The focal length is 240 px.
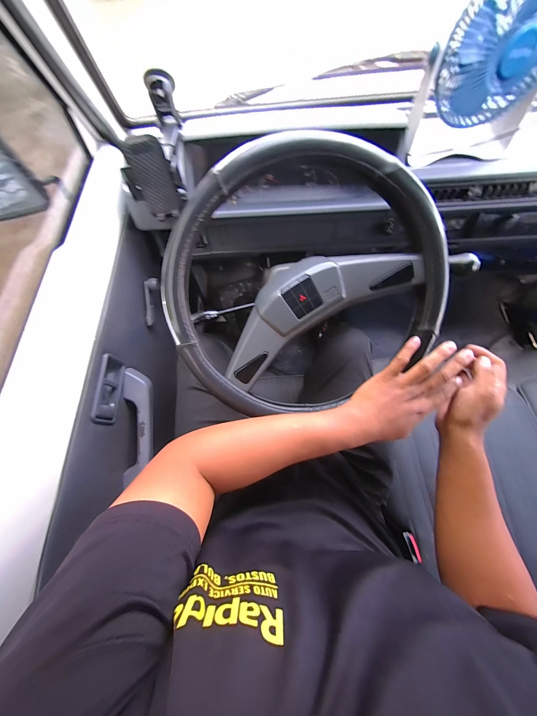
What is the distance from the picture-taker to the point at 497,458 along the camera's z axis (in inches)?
20.48

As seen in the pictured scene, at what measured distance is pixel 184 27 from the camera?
2.384 feet

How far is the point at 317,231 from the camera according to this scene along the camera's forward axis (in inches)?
21.39

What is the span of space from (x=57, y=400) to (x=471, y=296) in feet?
4.554

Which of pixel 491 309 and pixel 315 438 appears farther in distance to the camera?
pixel 491 309

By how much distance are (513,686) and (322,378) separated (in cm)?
42.2

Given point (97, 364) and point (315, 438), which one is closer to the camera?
point (315, 438)

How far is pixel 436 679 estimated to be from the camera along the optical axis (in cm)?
15.7

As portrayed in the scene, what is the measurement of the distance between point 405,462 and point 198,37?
4.486 feet

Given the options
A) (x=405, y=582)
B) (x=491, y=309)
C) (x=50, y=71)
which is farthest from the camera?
(x=491, y=309)

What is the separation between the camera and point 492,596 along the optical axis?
296 mm

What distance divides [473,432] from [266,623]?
0.351 metres

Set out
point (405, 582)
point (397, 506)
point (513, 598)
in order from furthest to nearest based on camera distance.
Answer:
1. point (397, 506)
2. point (513, 598)
3. point (405, 582)

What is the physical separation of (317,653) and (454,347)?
0.349 meters

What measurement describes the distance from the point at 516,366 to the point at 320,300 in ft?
3.188

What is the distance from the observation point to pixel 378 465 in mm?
451

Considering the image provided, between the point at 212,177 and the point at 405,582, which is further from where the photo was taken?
the point at 212,177

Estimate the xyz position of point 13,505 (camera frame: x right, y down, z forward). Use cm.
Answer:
(-28.7, 16.7, 27.1)

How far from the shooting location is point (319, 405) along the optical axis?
0.386 meters

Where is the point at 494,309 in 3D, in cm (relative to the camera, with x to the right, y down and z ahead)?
(97.4, -20.9, 103.4)

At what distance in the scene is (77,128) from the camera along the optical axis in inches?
15.82

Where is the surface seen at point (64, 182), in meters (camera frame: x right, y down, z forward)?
(-0.365, -0.314, 0.430)

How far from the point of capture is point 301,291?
0.363m
